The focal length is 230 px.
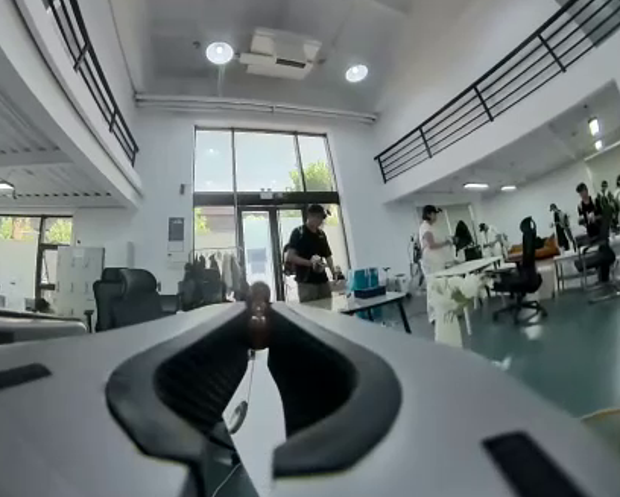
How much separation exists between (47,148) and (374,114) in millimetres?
7155

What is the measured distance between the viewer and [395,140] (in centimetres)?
537.9

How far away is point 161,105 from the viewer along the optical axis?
3.68 m

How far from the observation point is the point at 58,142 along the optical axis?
1.22 m

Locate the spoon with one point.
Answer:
(259, 295)

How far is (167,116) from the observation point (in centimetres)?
397.0

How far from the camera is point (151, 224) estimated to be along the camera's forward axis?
3.68 metres

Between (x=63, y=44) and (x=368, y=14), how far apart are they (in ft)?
18.44

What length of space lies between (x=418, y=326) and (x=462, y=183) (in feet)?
11.55

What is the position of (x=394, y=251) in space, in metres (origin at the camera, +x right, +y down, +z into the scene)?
(2.092, 0.114, 5.822)

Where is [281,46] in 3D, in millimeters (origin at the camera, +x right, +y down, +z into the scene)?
(-370, -3920, 3401)

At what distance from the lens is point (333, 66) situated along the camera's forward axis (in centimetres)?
480.7

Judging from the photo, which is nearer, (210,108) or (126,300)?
(126,300)

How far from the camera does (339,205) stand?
18.763 feet

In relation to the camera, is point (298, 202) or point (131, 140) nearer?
point (131, 140)

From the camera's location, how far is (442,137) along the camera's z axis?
4240mm

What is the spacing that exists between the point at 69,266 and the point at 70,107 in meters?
2.97

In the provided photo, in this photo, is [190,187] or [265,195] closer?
[190,187]
